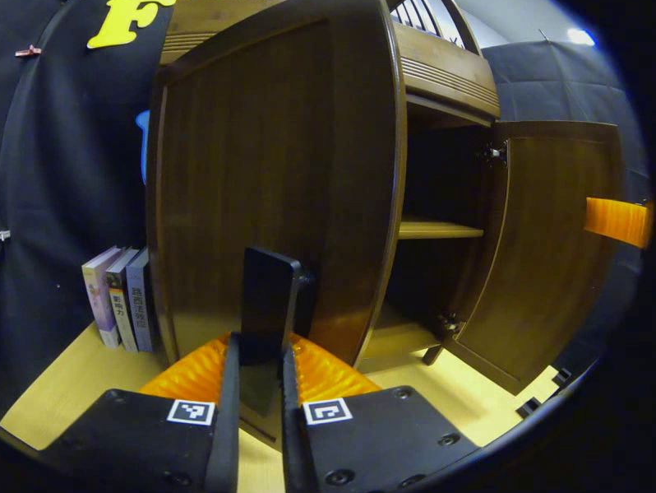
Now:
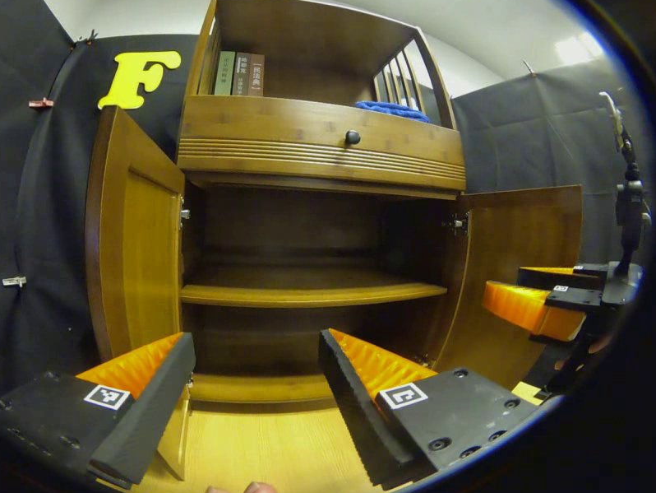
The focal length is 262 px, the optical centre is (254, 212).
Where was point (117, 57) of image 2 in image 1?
[110, 1]
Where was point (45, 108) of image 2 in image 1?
[32, 55]
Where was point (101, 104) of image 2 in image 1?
[91, 44]
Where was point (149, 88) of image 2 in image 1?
[142, 24]
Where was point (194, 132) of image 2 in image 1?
[181, 29]
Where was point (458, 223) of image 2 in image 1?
[495, 153]
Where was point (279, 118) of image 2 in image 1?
hidden
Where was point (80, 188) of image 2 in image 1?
[67, 130]
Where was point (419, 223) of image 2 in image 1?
[447, 157]
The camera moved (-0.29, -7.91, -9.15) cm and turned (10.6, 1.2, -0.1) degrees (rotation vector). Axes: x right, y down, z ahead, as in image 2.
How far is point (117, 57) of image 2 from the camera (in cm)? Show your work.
In image 1: (110, 1)
Lens distortion: too large to triangulate
Estimated depth ≈ 78.9 cm
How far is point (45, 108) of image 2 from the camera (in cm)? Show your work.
In image 1: (32, 55)
Lens distortion: too large to triangulate
Estimated depth ≈ 68.4 cm
